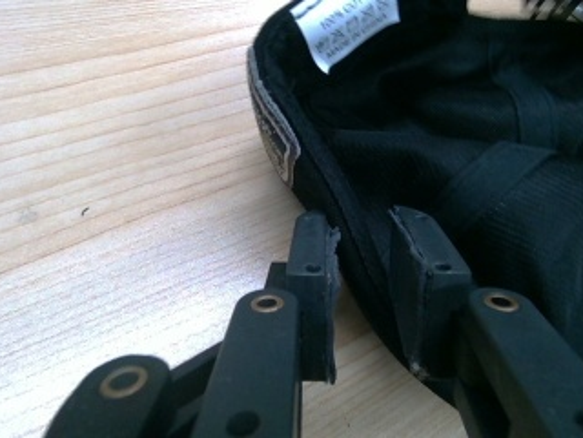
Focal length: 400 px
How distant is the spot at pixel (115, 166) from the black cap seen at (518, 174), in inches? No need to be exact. roughly 5 in
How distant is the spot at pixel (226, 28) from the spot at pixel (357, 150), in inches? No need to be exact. roughly 4 in
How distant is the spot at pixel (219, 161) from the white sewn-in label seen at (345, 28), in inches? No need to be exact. roughly 3 in
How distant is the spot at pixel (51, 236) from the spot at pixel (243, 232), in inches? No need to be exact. roughly 2 in
